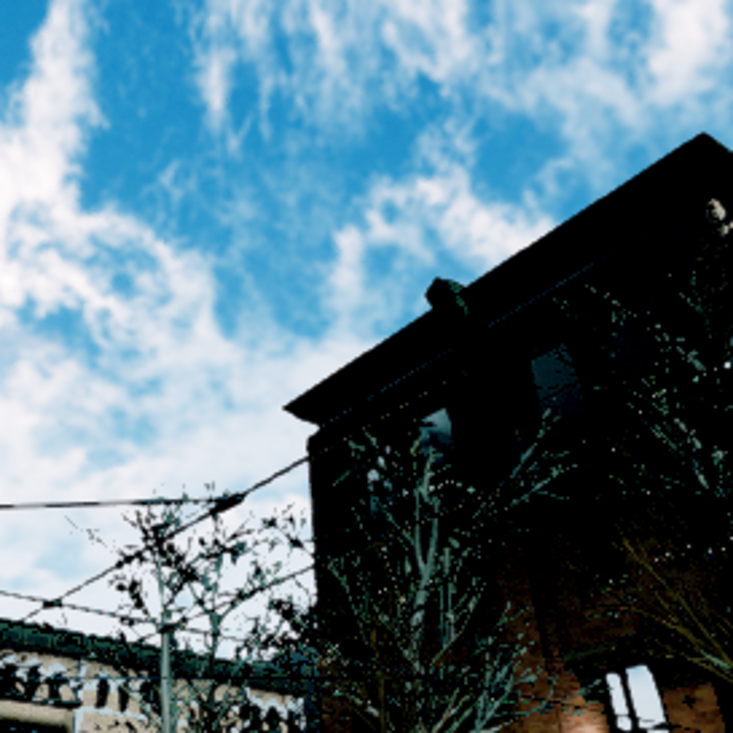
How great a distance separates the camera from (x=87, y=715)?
107ft

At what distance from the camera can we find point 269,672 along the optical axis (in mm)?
39375

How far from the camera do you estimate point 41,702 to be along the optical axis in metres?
30.7

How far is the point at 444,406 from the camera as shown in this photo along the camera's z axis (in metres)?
19.9

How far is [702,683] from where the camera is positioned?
557 inches
